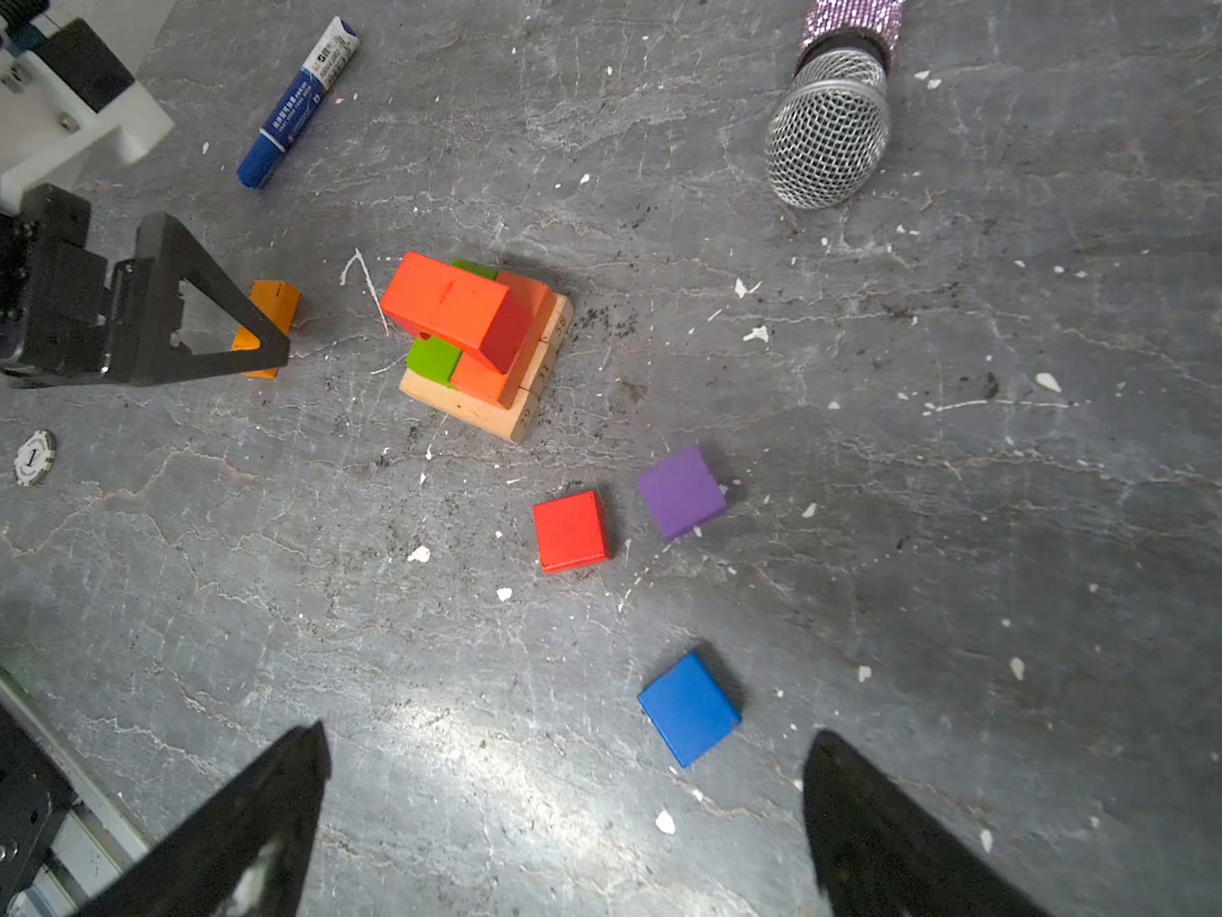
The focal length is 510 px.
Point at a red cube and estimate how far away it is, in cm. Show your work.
Position in the image: (567, 520)
Endpoints: (537, 539), (604, 525)
Apparent size = sqrt((604 - 537)**2 + (539 - 525)**2) = 68 px
True size ~ 3.2 cm
Distance = focal length * true size / apparent size = 510 * 3.2 / 68 = 24.0 cm
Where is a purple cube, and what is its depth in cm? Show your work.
Position in the image: (683, 498)
Endpoints: (664, 460), (698, 524)
Apparent size = sqrt((698 - 664)**2 + (524 - 460)**2) = 72 px
True size ~ 3.0 cm
Distance = focal length * true size / apparent size = 510 * 3.0 / 72 = 21.2 cm
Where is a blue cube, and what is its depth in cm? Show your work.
Position in the image: (689, 708)
Endpoints: (659, 731), (719, 688)
Apparent size = sqrt((719 - 659)**2 + (731 - 688)**2) = 74 px
True size ~ 2.9 cm
Distance = focal length * true size / apparent size = 510 * 2.9 / 74 = 20.0 cm
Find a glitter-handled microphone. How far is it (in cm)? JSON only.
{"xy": [832, 122], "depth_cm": 20.9}
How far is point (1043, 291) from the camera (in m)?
0.212
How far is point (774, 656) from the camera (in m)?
0.211
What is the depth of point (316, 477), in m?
0.301
